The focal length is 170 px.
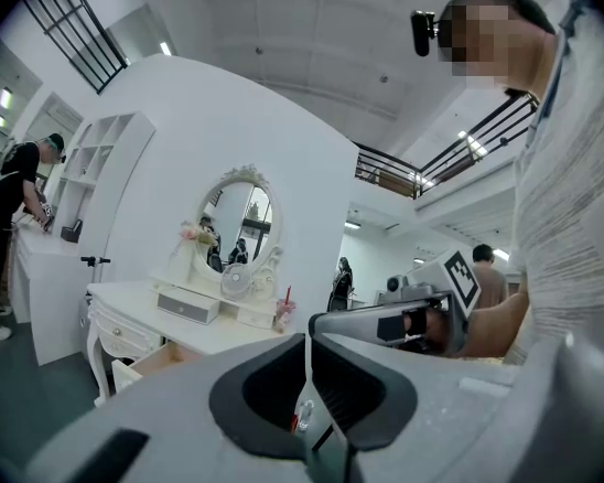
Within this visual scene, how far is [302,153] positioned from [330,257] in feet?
2.329

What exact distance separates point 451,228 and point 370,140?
3.040 metres

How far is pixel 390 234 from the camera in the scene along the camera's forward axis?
399.1cm

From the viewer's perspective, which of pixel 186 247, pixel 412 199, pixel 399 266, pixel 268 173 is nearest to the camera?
pixel 186 247

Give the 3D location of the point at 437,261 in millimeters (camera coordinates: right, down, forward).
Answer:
(150, 21, 153)

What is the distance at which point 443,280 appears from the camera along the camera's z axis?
14.3cm

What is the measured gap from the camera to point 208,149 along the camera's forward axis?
3.244 feet

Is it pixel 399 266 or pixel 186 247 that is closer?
pixel 186 247

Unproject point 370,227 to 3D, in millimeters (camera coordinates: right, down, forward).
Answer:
(1858, -389, 4290)

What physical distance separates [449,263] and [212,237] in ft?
3.625

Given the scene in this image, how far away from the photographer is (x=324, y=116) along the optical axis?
3.830 m

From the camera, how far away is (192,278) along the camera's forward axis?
32.34 inches

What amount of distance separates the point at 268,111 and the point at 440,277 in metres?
1.459

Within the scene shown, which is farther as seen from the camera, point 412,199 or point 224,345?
point 412,199

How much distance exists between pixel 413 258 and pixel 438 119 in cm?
368.2

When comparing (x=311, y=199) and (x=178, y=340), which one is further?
(x=311, y=199)

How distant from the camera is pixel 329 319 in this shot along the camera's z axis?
0.415 ft

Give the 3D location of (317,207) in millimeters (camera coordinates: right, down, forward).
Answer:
(97, -207, 1009)

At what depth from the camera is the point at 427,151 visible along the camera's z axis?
3439 millimetres

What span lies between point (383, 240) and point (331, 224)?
384.0 cm

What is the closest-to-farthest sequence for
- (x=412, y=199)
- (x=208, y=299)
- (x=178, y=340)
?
(x=178, y=340) < (x=208, y=299) < (x=412, y=199)

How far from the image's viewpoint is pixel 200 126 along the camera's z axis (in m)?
1.029

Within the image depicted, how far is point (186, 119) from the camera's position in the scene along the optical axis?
1054mm
